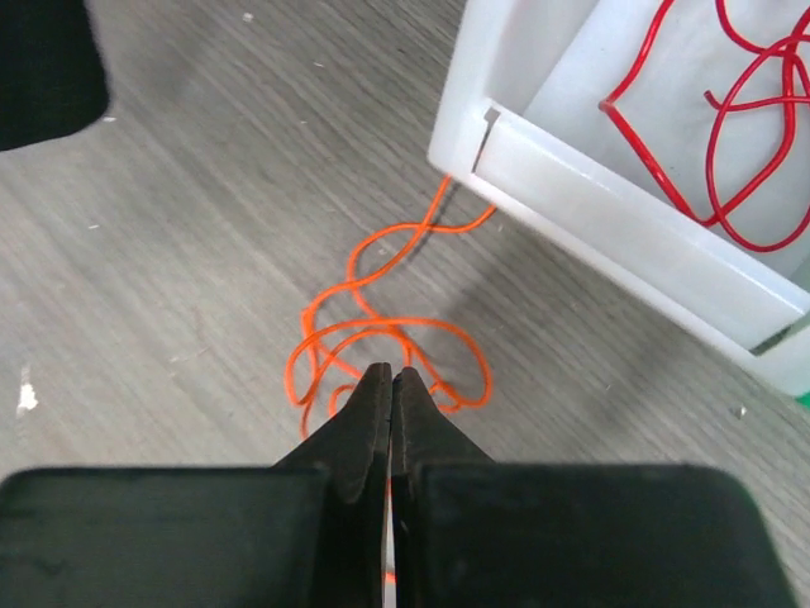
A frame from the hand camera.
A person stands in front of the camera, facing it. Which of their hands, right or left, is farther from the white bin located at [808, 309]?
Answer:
Right
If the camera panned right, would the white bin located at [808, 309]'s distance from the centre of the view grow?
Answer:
No
